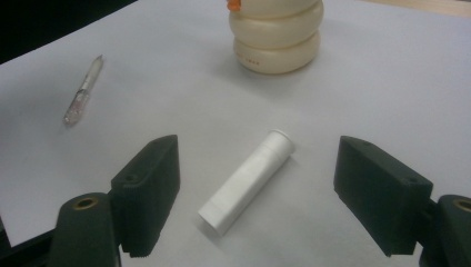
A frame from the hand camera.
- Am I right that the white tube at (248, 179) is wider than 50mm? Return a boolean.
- false
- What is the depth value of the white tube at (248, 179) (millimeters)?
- Looks like 173mm.
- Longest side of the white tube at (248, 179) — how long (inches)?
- Estimated 3.7in.
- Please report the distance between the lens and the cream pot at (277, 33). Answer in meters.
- I'd estimate 0.235m.
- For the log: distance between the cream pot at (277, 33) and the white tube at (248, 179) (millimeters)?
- About 148mm, straight-line.
